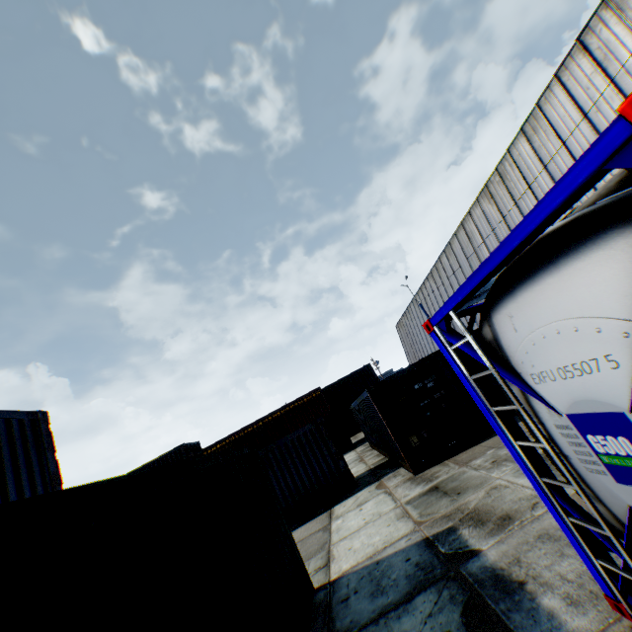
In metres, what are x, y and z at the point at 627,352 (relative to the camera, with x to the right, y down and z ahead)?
(1.64, 0.19, 1.66)

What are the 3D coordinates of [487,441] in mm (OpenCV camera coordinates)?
(5053, 3714, 9320)

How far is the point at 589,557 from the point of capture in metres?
2.85

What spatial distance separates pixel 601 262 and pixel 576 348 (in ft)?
1.82

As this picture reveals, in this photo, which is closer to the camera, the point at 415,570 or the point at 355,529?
the point at 415,570

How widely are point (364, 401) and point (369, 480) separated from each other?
3.03 meters

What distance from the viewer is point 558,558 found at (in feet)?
12.2

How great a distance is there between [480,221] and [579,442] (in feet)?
81.5

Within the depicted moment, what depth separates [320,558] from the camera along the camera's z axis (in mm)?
7555

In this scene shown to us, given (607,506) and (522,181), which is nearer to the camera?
(607,506)

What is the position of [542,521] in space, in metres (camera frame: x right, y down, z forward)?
(3.23, 2.93, 4.50)

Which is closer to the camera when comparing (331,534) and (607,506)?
(607,506)

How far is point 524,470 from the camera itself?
3.15 m

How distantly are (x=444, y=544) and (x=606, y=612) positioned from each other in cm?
274

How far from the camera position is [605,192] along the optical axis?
1.89 meters

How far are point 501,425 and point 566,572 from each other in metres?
2.00

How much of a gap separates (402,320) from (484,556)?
45813mm

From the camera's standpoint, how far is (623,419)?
1.81m

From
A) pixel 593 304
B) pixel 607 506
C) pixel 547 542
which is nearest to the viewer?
pixel 593 304

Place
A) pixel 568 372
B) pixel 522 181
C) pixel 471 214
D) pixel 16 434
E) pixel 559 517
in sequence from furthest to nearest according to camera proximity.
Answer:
pixel 471 214 > pixel 522 181 > pixel 16 434 > pixel 559 517 > pixel 568 372

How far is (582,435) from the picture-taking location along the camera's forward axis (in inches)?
85.8

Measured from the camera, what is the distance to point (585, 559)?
2896 mm

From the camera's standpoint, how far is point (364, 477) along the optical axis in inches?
534
